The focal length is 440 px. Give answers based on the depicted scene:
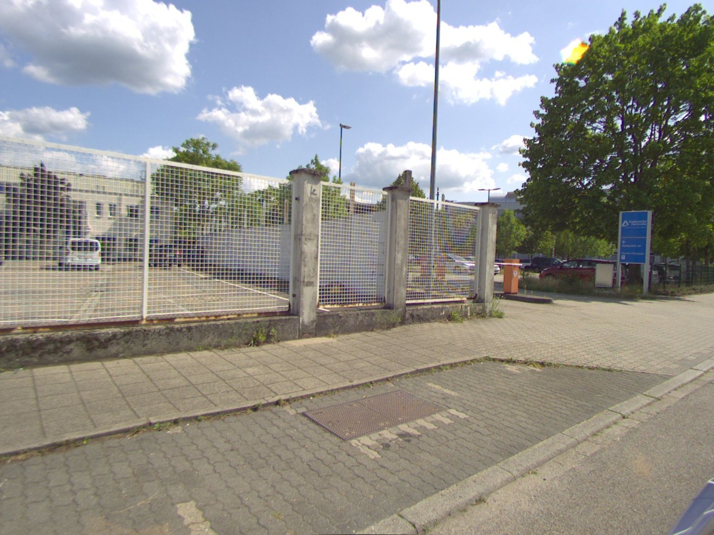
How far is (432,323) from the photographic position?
826 cm

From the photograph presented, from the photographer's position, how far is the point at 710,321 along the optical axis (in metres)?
10.8

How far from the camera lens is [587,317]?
396 inches

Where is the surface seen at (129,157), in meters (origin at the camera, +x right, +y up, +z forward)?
(-2.63, 1.22, 5.16)

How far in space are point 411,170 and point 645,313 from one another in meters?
7.07

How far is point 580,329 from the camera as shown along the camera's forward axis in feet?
27.8

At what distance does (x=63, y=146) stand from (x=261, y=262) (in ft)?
8.49

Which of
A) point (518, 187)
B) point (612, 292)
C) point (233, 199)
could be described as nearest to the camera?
point (233, 199)

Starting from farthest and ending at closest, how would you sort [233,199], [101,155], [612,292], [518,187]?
[518,187] → [612,292] → [233,199] → [101,155]

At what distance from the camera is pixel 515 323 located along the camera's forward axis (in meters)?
8.63

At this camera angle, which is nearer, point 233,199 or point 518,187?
point 233,199

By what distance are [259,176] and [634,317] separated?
9.47m

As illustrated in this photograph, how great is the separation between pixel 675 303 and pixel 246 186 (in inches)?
592

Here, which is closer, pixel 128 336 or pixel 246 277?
pixel 128 336

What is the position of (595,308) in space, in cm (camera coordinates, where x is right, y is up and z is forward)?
(643, -107, 1177)

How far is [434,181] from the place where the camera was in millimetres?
10422

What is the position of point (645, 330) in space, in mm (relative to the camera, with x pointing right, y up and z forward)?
(5879, -1242, 8920)

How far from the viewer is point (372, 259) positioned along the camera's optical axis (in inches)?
297

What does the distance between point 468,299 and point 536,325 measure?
1597mm

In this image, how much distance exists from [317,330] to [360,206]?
208 centimetres

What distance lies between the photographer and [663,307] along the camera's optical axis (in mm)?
12745

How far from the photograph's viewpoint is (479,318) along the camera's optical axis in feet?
29.4
